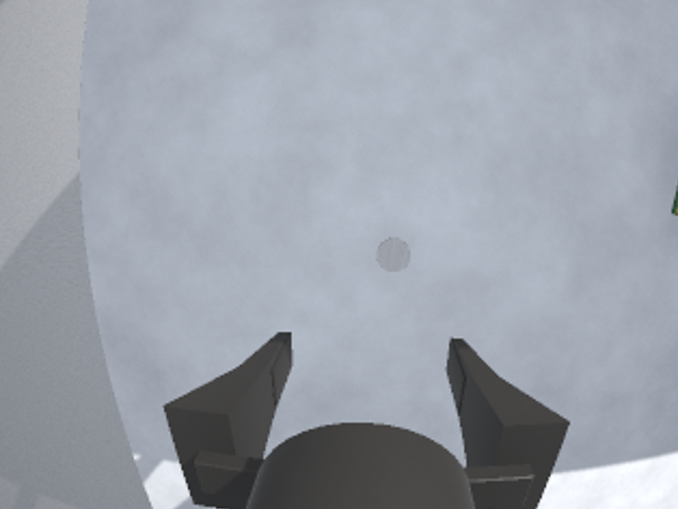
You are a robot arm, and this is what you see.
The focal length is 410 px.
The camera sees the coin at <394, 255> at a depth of 0.278 meters.
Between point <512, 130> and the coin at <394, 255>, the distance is 0.121 meters.
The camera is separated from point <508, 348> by 0.290 meters.
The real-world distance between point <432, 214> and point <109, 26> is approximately 0.292 meters.
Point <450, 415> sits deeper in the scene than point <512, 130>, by 0.053 meters.
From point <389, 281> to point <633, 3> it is 0.299 meters.
